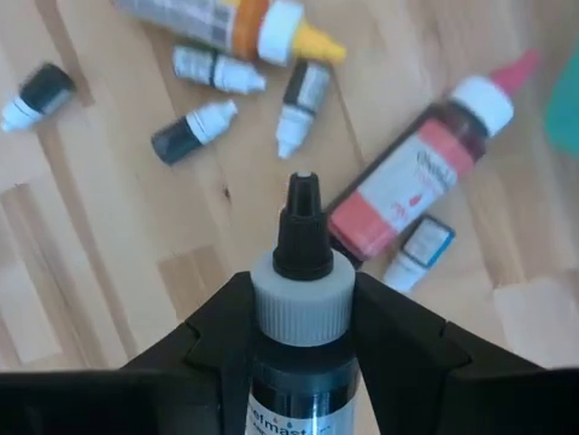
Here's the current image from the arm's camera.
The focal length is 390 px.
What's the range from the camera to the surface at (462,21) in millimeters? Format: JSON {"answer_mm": 200}
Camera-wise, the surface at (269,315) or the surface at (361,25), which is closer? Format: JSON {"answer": "surface at (269,315)"}
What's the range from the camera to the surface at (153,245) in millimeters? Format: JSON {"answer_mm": 233}
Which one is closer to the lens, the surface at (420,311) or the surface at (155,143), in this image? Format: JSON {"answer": "surface at (420,311)"}
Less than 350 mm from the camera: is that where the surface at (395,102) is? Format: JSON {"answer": true}
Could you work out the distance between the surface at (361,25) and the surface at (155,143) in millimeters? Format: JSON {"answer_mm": 124}
